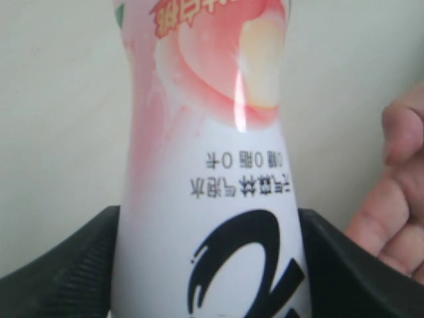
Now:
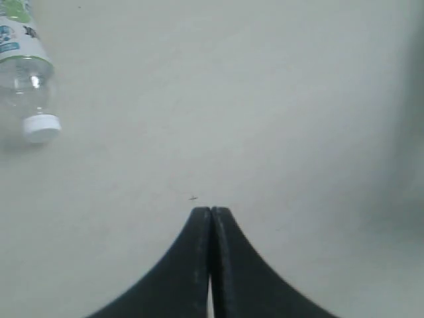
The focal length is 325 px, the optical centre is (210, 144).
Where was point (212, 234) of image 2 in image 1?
on the gripper
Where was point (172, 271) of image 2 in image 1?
on the gripper
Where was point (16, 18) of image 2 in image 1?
out of view
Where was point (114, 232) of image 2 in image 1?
out of view
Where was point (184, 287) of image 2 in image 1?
on the gripper
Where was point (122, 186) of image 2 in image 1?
out of view
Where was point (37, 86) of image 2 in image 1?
out of view
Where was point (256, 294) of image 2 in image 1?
on the gripper
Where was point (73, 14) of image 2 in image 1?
out of view
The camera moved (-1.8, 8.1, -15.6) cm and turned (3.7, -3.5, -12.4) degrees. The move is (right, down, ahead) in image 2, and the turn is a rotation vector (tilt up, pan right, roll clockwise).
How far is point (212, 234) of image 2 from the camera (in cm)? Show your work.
Same point in image 1: it moves with the camera, so can't triangulate
Depth by eye ≈ 9.7 cm
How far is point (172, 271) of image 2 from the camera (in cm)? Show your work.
Same point in image 1: it moves with the camera, so can't triangulate
Depth by eye ≈ 7.5 cm
